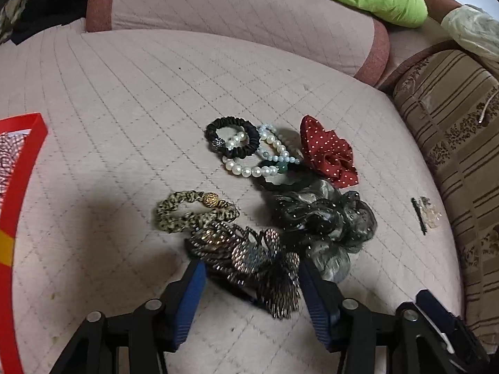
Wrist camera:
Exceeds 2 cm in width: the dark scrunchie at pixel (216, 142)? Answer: Yep
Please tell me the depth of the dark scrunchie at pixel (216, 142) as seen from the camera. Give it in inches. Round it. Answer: 8 in
